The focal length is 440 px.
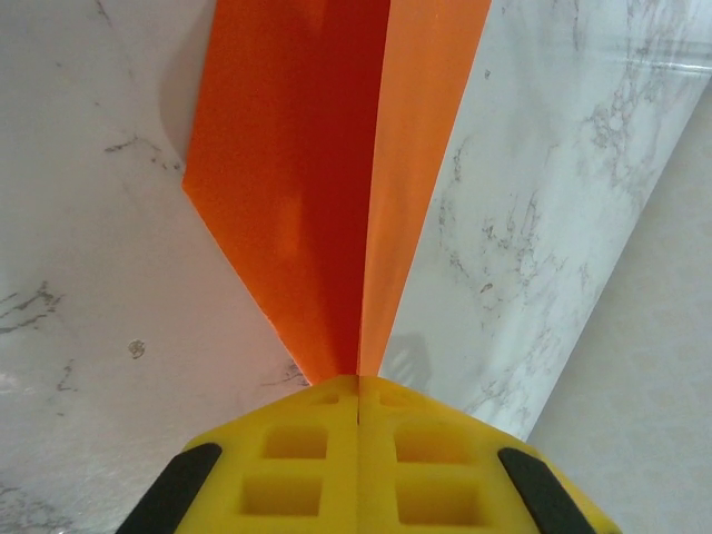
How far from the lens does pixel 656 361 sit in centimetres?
57.0

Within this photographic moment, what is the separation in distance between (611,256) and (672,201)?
14.7 centimetres

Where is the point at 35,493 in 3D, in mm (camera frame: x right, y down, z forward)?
(-73, 52, 99)

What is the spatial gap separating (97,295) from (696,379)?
681 mm

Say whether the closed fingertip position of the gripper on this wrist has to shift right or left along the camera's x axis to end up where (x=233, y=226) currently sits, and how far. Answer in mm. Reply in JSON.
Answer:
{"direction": "left", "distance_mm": 31}

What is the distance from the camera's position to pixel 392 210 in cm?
15.0

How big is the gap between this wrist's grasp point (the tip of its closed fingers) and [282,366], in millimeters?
57

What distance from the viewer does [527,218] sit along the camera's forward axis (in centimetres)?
26.4

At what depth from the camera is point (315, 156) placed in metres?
0.117

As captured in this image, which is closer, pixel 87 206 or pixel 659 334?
pixel 87 206

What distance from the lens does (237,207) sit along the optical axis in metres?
0.108

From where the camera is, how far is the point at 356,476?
0.056 metres

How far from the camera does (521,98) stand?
0.198m

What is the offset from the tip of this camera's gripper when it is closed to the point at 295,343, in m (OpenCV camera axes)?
(-0.020, -0.005, 0.043)

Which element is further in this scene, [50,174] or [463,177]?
[463,177]

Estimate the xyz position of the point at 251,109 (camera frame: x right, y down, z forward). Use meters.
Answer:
(-0.024, -0.036, 0.100)

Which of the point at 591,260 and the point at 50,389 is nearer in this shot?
the point at 50,389

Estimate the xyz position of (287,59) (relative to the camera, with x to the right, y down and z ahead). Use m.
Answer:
(-0.016, -0.048, 0.101)

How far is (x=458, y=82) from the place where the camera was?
156 millimetres

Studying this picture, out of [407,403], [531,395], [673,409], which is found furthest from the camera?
[673,409]

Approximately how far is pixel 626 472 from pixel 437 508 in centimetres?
66.6

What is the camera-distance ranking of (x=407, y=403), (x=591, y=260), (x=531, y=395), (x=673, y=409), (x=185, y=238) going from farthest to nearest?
(x=673, y=409) → (x=531, y=395) → (x=591, y=260) → (x=185, y=238) → (x=407, y=403)

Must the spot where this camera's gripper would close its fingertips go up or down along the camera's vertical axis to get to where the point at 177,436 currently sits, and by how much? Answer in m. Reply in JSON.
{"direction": "down", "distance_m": 0.020}

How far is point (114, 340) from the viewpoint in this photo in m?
0.098

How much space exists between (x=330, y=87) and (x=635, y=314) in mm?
626

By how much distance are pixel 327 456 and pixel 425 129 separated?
120 mm
